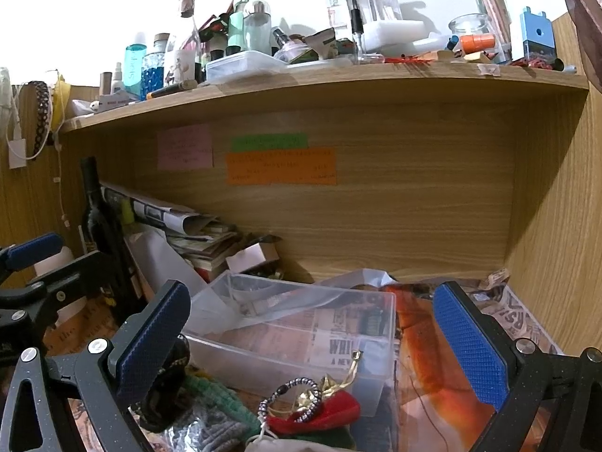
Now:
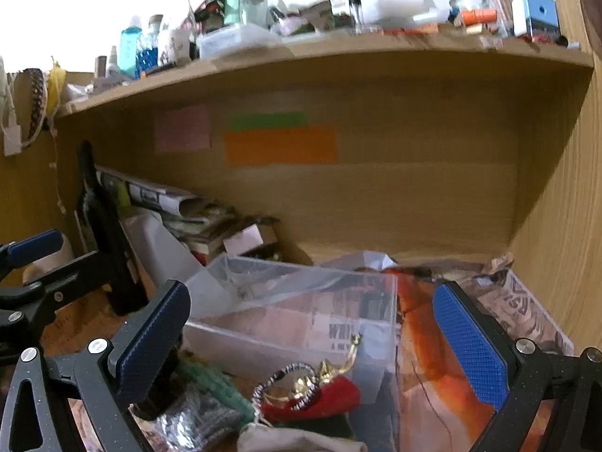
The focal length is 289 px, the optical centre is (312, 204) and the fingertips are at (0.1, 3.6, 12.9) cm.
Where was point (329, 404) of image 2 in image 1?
[331, 417]
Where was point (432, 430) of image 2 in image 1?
[430, 441]
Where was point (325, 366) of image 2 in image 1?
[327, 381]
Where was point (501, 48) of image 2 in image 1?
[498, 74]
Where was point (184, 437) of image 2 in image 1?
[191, 448]
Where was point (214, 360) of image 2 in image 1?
[219, 376]
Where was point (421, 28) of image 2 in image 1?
[421, 56]
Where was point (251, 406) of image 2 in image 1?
[257, 419]
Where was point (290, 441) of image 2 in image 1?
out of view
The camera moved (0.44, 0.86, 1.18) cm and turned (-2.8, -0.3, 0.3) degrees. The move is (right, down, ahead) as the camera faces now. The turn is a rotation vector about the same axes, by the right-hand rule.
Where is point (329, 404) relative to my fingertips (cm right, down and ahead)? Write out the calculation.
In image 1: (331, 417)
Lens distortion: too large to triangulate
Depth ~ 20.1 cm
Right of the camera ~ 1.4 cm
Down from the camera ~ 16.9 cm
Offset = (right, down, depth) - fingertips = (1.4, 16.9, 20.1) - (0.1, 3.6, 12.9) = (1.3, 13.3, 7.2) cm
Between the fingers? no
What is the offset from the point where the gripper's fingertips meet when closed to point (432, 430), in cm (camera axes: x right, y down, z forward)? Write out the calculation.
In image 1: (430, 441)
Lens distortion: too large to triangulate
Depth ~ 18.7 cm
Right of the camera ~ 11.1 cm
Down from the camera ~ 20.8 cm
Offset = (right, down, depth) - fingertips = (11.1, 20.8, 18.7) - (0.1, 3.6, 12.9) = (11.0, 17.2, 5.8) cm
Between the fingers? no
